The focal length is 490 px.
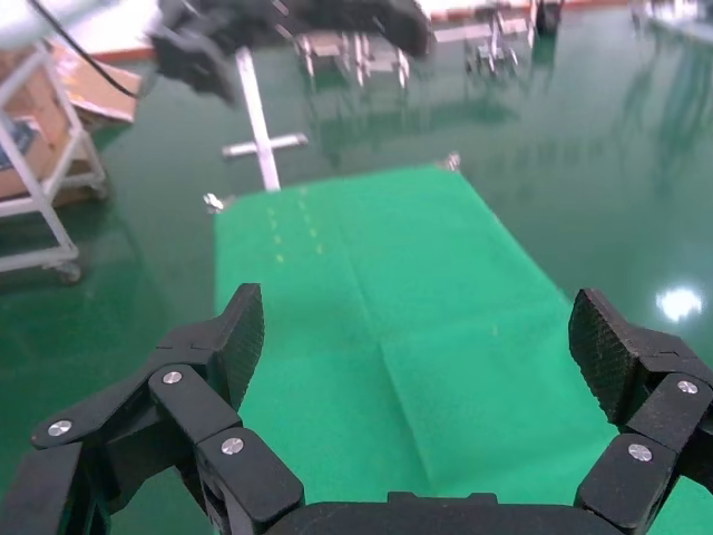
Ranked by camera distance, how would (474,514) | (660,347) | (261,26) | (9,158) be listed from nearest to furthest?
(474,514)
(660,347)
(261,26)
(9,158)

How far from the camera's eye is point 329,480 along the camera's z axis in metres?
0.67

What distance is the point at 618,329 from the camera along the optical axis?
0.385 feet

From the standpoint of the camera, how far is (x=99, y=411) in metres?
0.10

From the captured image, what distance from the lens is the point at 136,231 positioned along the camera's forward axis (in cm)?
188.7

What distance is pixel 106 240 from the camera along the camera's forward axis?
1872 millimetres

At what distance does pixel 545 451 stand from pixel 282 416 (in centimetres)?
39.4

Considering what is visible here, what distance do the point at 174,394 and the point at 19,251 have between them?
2.03 metres

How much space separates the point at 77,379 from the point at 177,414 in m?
1.48

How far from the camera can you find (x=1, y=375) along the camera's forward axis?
1413mm

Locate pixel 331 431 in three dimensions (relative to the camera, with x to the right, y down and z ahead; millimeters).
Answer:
(-37, 247, 731)

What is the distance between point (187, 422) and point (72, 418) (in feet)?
0.07

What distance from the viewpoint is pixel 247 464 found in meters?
0.08

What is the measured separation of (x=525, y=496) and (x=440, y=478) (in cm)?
11.1

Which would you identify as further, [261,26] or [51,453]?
[261,26]

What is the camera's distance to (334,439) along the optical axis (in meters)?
0.72

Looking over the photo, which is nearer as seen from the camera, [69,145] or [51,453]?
[51,453]

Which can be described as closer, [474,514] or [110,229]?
[474,514]

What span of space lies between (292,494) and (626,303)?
151.4 centimetres

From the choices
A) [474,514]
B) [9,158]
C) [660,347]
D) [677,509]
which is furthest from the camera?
[9,158]

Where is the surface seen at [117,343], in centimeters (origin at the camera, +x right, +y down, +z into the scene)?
(-68.5, 22.0, 144.0)

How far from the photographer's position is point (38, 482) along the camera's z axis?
78 millimetres

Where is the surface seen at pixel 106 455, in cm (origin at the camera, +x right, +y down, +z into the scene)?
(-4.6, 3.5, 9.2)
